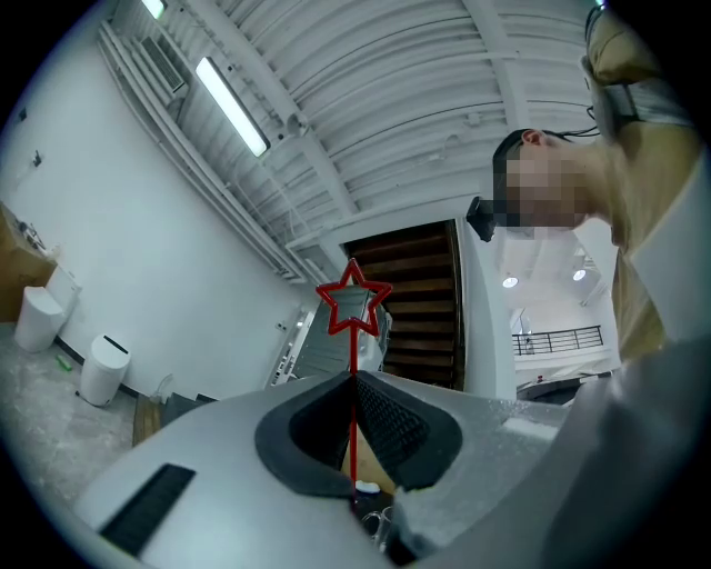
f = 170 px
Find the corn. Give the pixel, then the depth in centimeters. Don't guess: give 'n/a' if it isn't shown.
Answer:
n/a
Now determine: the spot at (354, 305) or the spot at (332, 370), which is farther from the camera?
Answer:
spot at (354, 305)
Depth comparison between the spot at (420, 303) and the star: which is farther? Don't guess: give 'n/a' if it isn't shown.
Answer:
spot at (420, 303)
